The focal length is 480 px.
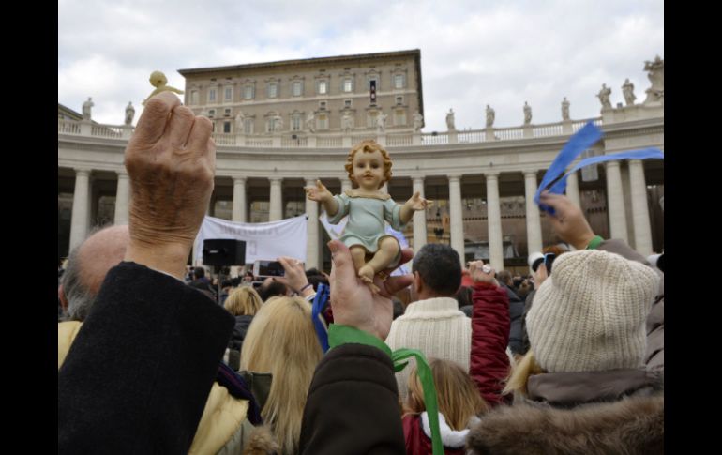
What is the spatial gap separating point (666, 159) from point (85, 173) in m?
47.5

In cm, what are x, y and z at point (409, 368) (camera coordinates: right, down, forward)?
(42, 121, 416)

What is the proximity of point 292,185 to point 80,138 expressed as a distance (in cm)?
1887

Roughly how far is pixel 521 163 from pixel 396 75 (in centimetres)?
3732

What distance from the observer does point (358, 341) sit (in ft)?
6.67

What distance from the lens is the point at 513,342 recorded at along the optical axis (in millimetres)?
5957

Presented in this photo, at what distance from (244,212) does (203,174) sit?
144 feet

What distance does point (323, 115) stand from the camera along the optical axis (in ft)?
247

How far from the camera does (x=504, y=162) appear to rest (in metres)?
44.9

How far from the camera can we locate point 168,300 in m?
1.55

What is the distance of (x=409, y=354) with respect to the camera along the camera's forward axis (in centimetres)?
203

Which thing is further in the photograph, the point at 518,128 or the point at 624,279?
the point at 518,128

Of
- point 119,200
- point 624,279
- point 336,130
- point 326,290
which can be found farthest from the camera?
point 336,130

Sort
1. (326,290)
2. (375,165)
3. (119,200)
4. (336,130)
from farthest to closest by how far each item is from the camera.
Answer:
(336,130)
(119,200)
(375,165)
(326,290)

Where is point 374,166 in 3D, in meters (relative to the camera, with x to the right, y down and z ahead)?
(0.11, -0.51, 4.06)

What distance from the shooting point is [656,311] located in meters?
3.47

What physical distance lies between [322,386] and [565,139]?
4534cm

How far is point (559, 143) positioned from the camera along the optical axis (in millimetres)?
42875

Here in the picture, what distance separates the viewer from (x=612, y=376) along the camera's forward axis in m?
2.57

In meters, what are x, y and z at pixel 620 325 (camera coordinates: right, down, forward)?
(1.39, 0.52, 2.59)

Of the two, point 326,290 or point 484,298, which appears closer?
point 326,290

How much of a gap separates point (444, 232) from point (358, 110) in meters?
32.4

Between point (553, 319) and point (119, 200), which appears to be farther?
point (119, 200)
